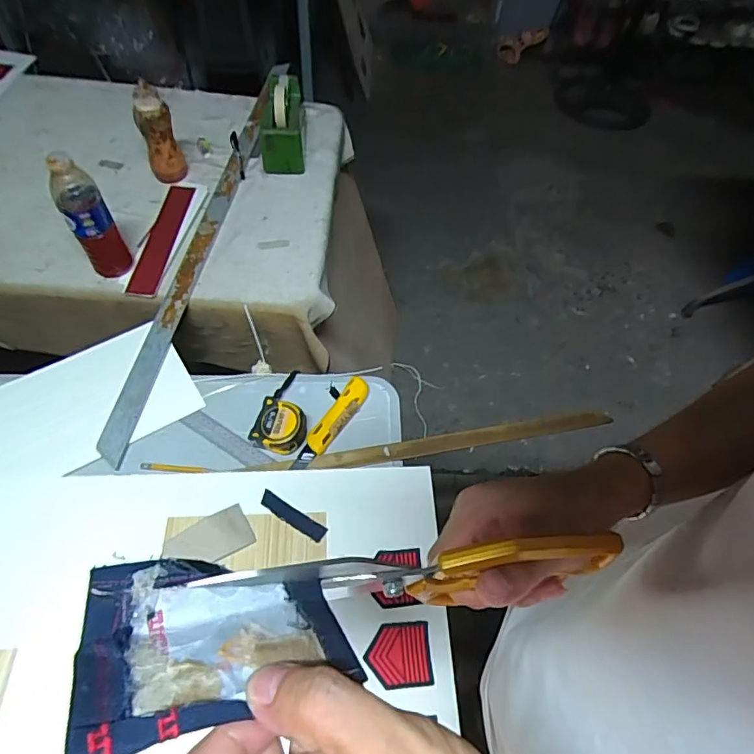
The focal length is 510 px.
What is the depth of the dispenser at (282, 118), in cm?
100.2
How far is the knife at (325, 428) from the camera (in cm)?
71.5
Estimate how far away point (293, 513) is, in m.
0.64
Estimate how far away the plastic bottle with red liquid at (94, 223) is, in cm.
77.3
